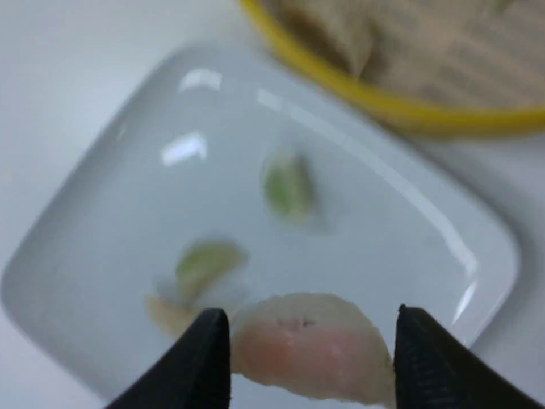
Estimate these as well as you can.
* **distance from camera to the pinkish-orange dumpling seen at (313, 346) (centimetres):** 12.4
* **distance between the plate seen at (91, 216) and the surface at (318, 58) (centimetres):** 16.0
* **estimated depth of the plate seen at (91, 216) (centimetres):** 31.0
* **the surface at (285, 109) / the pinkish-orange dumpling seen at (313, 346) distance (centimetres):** 18.1
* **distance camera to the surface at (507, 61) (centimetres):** 24.9
